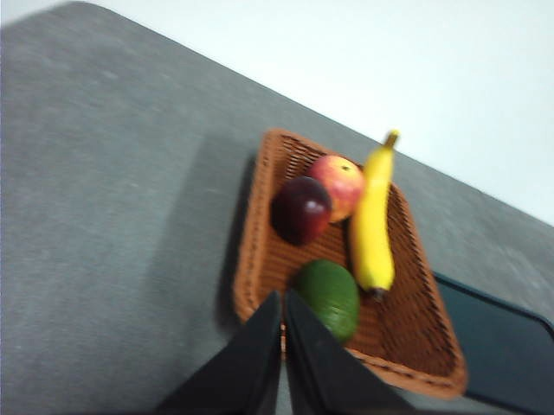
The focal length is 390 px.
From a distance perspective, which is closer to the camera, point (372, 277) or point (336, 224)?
point (372, 277)

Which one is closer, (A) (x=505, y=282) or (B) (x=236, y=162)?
(B) (x=236, y=162)

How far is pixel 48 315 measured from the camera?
257 millimetres

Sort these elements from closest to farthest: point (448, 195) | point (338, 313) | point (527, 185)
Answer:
1. point (338, 313)
2. point (448, 195)
3. point (527, 185)

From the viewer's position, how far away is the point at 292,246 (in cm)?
40.5

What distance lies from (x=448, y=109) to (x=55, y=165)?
2.151 feet

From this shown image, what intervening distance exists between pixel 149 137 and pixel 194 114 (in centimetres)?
10.1

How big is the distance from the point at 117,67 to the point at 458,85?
564 millimetres

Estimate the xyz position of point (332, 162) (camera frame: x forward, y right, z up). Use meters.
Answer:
(0.431, 0.054, 0.050)

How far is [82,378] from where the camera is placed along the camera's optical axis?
24.0 cm

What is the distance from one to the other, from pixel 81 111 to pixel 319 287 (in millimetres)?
316

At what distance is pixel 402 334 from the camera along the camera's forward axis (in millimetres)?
360

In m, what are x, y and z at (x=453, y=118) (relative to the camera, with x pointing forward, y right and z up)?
(0.746, 0.320, 0.171)

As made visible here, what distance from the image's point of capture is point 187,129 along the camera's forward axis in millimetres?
494

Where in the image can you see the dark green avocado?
[329,296]

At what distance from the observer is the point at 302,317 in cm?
10.1

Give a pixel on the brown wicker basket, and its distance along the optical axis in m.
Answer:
[260, 251], 0.303 m

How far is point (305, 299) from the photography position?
0.303 m

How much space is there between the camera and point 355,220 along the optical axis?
1.442ft
